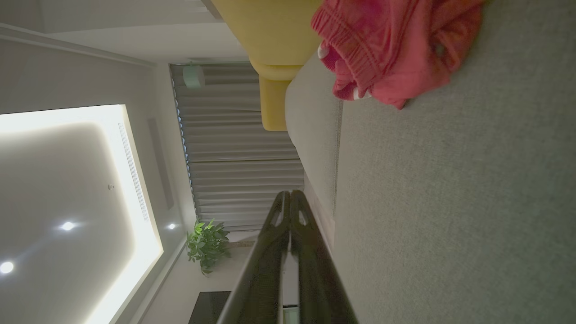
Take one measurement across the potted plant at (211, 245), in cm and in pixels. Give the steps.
Real size ≈ 63.1 cm
Endpoints: (186, 248), (228, 244)
Size in pixels = √((228 − 186)² + (248 − 244)²) = 42 px
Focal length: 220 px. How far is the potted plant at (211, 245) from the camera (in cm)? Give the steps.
Distance = focal length × real size / size in pixels = 220 × 63.1 / 42 = 330.5 cm
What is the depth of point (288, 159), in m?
3.888
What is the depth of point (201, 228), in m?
3.570
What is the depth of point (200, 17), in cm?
150.5
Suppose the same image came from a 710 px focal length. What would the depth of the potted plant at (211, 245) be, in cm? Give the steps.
Distance = focal length × real size / size in pixels = 710 × 63.1 / 42 = 1066.7 cm
